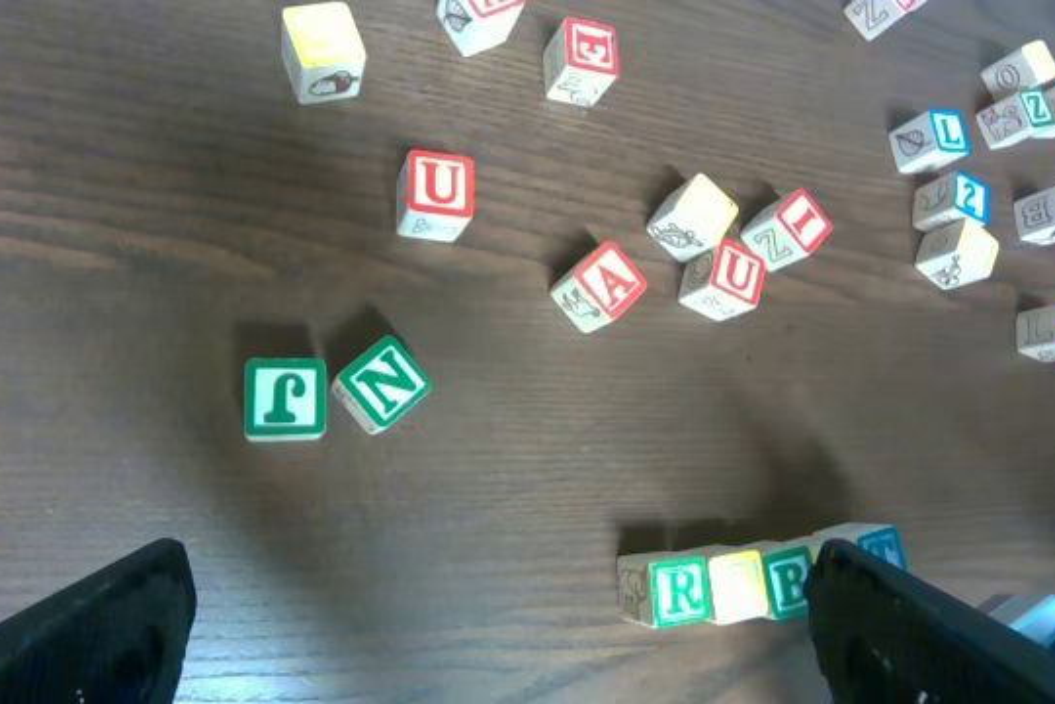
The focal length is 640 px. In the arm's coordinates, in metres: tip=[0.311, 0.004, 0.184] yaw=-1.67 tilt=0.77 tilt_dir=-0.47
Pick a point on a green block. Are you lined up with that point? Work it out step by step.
Green block: at (284, 382)
Going straight down, the gripper lands at: (343, 534)
Error right in the image ≈ -0.030 m
Error up in the image ≈ 0.058 m
Image right, in the arm's axes = (cos(yaw), sin(yaw)) = (cos(-1.67), sin(-1.67)) = (-0.099, -0.995)
Image up, in the arm's axes = (-sin(yaw), cos(yaw)) = (0.995, -0.099)
Move = error right × image right + error up × image up = -0.030 × (-0.099, -0.995) + 0.058 × (0.995, -0.099) = (0.061, 0.024) m
Goal = tip + move = (0.311, 0.004) + (0.061, 0.024) = (0.372, 0.028) m
Distance to move = √(0.061² + 0.024²) = 0.066 m
Lined up (within 0.02 m)? 0.066 ≥ 0.02, so no
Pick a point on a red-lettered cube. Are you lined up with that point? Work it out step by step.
Red-lettered cube: at (436, 188)
Going straight down, the gripper lands at: (343, 534)
Error right in the image ≈ 0.027 m
Error up in the image ≈ 0.151 m
Image right, in the arm's axes = (cos(yaw), sin(yaw)) = (cos(-1.67), sin(-1.67)) = (-0.099, -0.995)
Image up, in the arm's axes = (-sin(yaw), cos(yaw)) = (0.995, -0.099)
Move = error right × image right + error up × image up = 0.027 × (-0.099, -0.995) + 0.151 × (0.995, -0.099) = (0.148, -0.042) m
Goal = tip + move = (0.311, 0.004) + (0.148, -0.042) = (0.459, -0.038) m
Distance to move = √(0.148² + (-0.042)²) = 0.154 m
Lined up (within 0.02 m)? 0.154 ≥ 0.02, so no
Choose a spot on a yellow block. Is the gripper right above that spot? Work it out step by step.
Yellow block: at (331, 45)
Going straight down, the gripper lands at: (343, 534)
Error right in the image ≈ -0.024 m
Error up in the image ≈ 0.212 m
Image right, in the arm's axes = (cos(yaw), sin(yaw)) = (cos(-1.67), sin(-1.67)) = (-0.099, -0.995)
Image up, in the arm's axes = (-sin(yaw), cos(yaw)) = (0.995, -0.099)
Move = error right × image right + error up × image up = -0.024 × (-0.099, -0.995) + 0.212 × (0.995, -0.099) = (0.213, 0.003) m
Goal = tip + move = (0.311, 0.004) + (0.213, 0.003) = (0.524, 0.007) m
Distance to move = √(0.213² + 0.003²) = 0.213 m
Lined up (within 0.02 m)? 0.213 ≥ 0.02, so no
